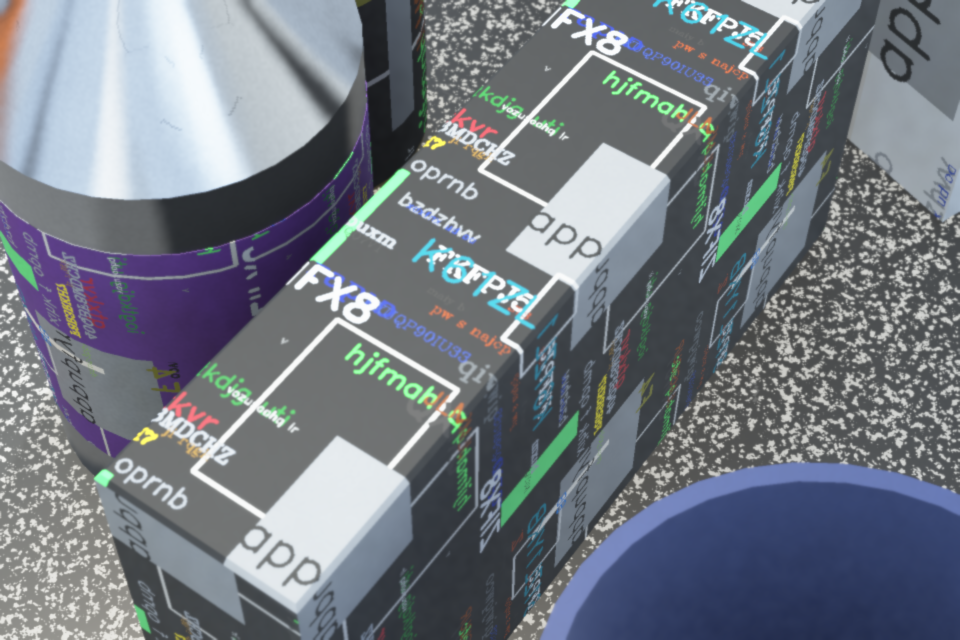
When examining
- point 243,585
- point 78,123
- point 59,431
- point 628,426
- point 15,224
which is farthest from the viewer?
point 59,431

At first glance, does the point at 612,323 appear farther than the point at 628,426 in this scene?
No

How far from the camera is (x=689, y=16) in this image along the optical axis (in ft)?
0.989

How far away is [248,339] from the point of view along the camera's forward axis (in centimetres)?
26.0

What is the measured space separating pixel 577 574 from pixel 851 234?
0.181m

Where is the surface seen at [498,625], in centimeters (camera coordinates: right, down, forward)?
(0.3, 5.5, 32.0)

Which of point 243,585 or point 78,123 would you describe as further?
point 78,123

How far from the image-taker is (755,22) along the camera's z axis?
0.301 meters

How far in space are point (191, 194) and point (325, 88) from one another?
0.091ft

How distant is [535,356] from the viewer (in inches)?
10.46

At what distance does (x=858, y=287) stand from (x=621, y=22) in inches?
4.24

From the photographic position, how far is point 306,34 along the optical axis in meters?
0.280

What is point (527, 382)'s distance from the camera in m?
0.268

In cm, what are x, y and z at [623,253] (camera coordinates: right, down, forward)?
(2.2, -1.0, 27.8)

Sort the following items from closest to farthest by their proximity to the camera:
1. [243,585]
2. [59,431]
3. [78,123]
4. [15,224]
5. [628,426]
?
[243,585], [78,123], [15,224], [628,426], [59,431]

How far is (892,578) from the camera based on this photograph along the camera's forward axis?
0.822 ft

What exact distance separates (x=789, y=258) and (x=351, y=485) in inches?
6.21

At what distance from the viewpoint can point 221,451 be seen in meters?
0.248

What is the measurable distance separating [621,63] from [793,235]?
8.7 centimetres

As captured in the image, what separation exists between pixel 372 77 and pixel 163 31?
0.104 metres

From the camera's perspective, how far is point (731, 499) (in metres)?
0.239

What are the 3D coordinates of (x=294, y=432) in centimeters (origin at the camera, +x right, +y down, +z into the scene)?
(-2.6, 1.6, 25.0)

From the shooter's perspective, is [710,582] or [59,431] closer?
[710,582]
